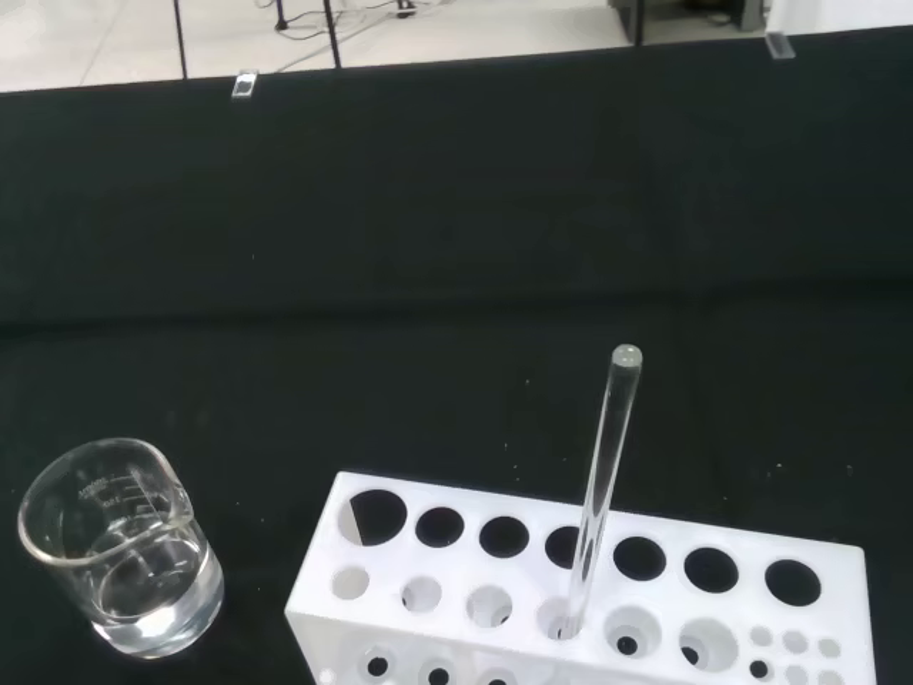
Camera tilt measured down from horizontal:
46°
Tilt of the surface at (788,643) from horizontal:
3°
